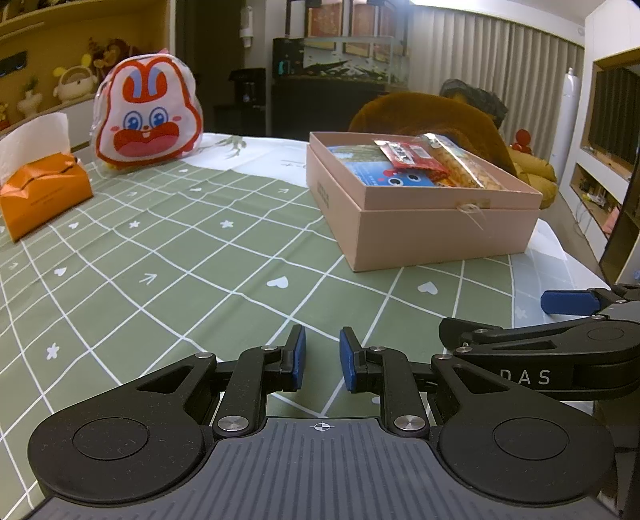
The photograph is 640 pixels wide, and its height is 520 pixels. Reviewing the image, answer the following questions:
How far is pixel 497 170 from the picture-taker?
0.290 meters

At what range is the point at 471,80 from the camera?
3.426 meters

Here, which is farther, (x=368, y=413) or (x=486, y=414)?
(x=368, y=413)

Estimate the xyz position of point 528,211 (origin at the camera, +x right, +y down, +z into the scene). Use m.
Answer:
(0.200, -0.051, 0.236)

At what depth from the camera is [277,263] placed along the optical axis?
0.767 ft

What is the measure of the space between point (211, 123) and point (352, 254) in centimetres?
253.6

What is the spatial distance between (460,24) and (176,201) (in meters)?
4.891

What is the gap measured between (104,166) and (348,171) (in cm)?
48.4

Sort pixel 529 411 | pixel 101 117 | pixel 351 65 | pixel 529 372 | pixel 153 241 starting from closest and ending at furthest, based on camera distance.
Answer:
pixel 529 411
pixel 529 372
pixel 153 241
pixel 101 117
pixel 351 65

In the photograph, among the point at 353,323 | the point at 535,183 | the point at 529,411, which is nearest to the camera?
the point at 529,411

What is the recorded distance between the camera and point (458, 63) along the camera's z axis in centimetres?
338.2

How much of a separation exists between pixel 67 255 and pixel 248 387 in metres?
0.292

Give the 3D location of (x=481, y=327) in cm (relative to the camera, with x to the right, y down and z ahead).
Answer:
(8.6, 3.3, 14.2)

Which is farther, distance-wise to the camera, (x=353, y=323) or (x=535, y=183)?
(x=535, y=183)

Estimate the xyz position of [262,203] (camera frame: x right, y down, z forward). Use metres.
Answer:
(-0.064, -0.067, 0.323)

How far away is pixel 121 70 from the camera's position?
0.346m

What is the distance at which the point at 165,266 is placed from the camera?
224 millimetres

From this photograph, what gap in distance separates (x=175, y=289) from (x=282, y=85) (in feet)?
7.531

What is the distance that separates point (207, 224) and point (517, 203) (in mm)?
296

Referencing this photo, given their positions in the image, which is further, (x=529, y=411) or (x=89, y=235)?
(x=89, y=235)

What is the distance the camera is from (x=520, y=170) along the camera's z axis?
4.714 feet

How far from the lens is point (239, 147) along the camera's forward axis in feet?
1.685

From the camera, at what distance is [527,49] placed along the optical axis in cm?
263.0
